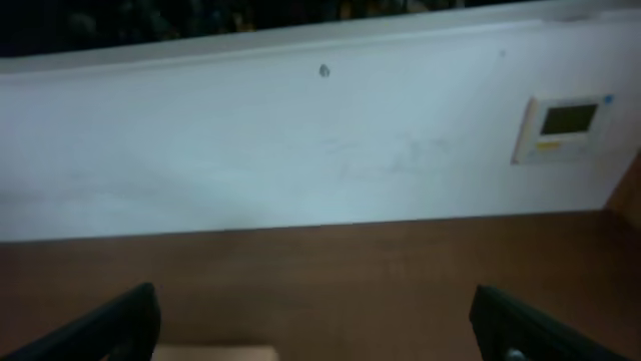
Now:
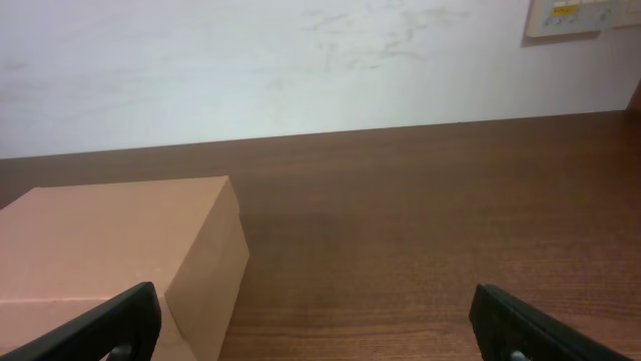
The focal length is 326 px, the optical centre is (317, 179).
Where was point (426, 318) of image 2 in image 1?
out of view
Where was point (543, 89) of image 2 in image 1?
[529, 195]
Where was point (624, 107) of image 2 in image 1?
[600, 207]
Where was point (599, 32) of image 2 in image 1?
[577, 157]
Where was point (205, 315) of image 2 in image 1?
out of view
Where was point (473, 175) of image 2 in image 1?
[460, 297]
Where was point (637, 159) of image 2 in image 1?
[597, 285]
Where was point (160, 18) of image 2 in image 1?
[197, 142]
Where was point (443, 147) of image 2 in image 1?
[438, 256]
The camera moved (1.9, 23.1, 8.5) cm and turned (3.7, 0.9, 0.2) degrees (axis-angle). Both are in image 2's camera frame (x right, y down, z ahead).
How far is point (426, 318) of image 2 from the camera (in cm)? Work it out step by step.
Same point in image 1: out of view, so can't triangulate
Depth ~ 26.4 cm
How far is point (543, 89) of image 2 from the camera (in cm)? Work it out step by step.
Same point in image 1: (529, 195)
Lens distortion: small
Corrected for the turn = (529, 195) rotated by (-3.7, -0.9, -0.2) degrees = (523, 215)
Disparity in y = 215 - 89 = 126 px
Pixels from centre = 215 - 179 = 36 px
Depth = (focal length * move down - pixels from centre * move ahead) / disparity = (326 * 23.1 - 36 * 8.5) / 126 = (7530.6 - 306) / 126 = 7224.6 / 126 = 57.3 cm
